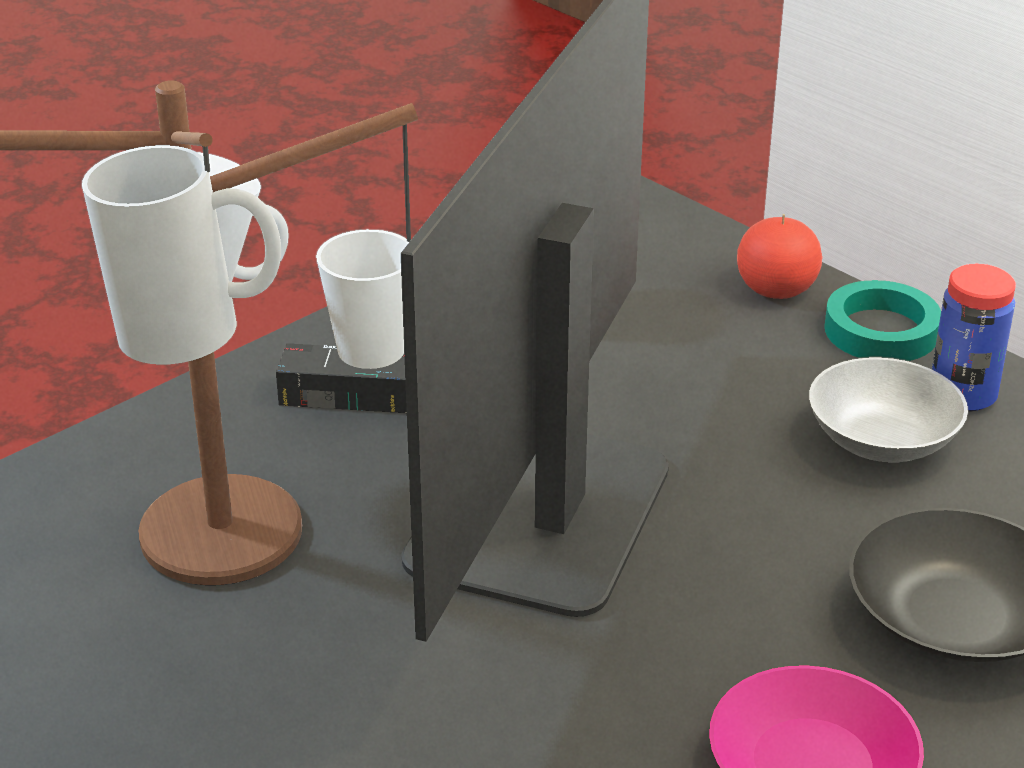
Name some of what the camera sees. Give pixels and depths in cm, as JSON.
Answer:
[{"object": "cup", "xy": [364, 300], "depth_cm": 134.4}, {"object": "bowl", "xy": [887, 408], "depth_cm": 161.5}]

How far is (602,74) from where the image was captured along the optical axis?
1.402 metres

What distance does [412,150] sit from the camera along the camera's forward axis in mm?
3621

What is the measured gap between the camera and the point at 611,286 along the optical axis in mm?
1564

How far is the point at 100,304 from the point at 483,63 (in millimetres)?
1171

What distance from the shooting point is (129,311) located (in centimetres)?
111.9

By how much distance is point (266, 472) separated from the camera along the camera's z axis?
60.93 inches

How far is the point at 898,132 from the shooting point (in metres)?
2.047

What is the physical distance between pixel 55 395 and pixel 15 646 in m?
1.608

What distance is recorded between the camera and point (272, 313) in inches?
123.22

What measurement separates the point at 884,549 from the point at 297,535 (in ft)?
1.527

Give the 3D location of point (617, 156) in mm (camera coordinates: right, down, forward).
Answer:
(86, -186, 1496)

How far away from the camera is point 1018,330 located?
2.033m

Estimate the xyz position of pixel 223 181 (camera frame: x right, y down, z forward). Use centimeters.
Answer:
(-20.5, -14.4, 129.8)

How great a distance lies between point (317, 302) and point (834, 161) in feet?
4.115

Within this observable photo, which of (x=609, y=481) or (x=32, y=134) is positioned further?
(x=609, y=481)

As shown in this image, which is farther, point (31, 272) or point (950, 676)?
point (31, 272)
